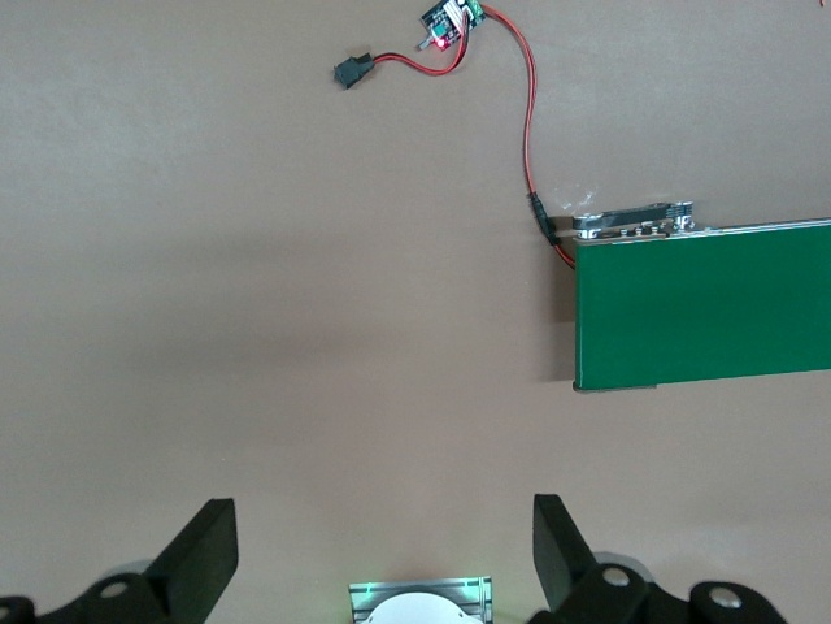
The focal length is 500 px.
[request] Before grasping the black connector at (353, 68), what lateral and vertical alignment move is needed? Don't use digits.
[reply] Left: five centimetres and up: twenty-seven centimetres
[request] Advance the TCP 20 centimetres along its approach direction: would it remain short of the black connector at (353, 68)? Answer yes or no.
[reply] Yes
